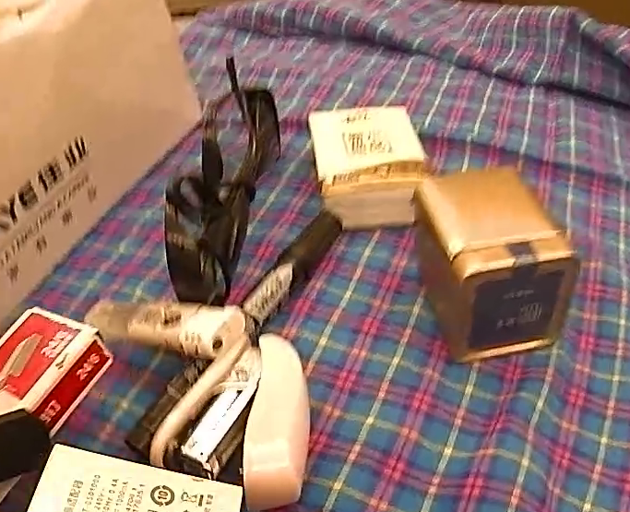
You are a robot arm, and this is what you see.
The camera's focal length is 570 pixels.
the black strap at <217, 201> distance from lens: 9.4 inches.
depth reading for pixel <69, 114>: 10.1 inches.
farther item, the white case at <272, 423> vs the tube at <167, 321>: The tube.
nearer item, the white card box at <364, 164> vs the gold tin at <494, 261>: The gold tin.
more remote of pixel <250, 414> and the marker at <287, 267>: The marker at <287, 267>.
pixel <3, 69> camera distance: 8.4 inches.
pixel <69, 160> rearward offset from pixel <176, 507>: 6.5 inches.
